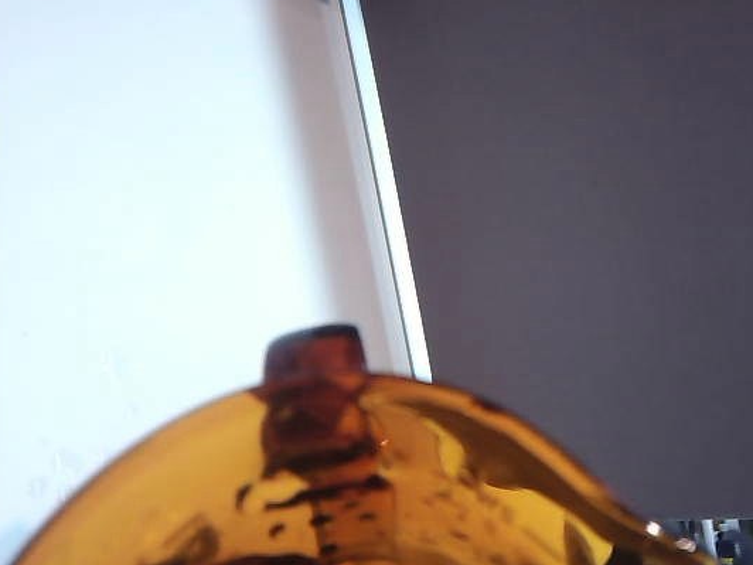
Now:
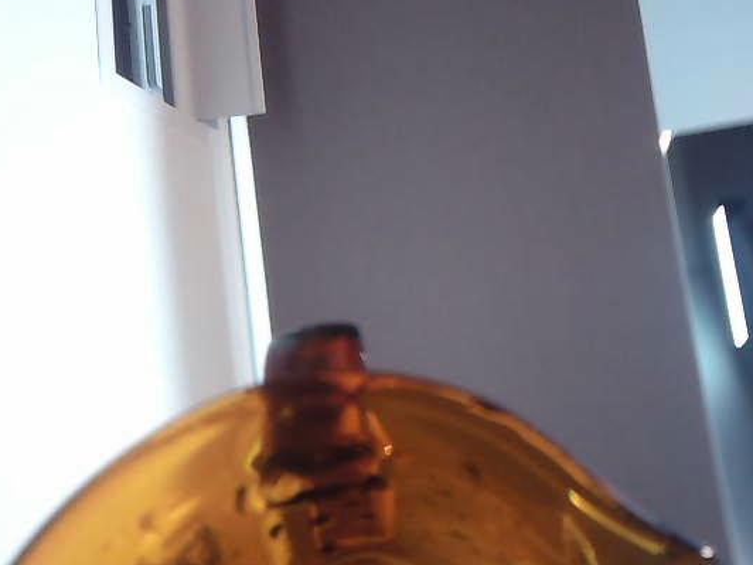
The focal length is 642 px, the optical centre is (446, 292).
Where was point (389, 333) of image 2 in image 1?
[524, 205]
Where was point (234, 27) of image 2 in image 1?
out of view
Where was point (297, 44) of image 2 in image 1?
out of view
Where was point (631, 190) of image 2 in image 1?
out of view
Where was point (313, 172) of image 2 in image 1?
[431, 37]
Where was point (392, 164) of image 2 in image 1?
[516, 17]
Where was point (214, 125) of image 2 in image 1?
[326, 0]
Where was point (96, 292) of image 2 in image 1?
[236, 178]
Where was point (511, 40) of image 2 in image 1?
out of view
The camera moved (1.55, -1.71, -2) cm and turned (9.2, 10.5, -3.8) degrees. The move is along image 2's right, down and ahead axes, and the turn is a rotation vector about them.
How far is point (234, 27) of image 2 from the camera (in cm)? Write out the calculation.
Same point in image 1: out of view, so can't triangulate
Depth ~ 50.0 cm
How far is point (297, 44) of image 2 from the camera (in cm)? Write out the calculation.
Same point in image 1: out of view, so can't triangulate
Depth ~ 52.1 cm
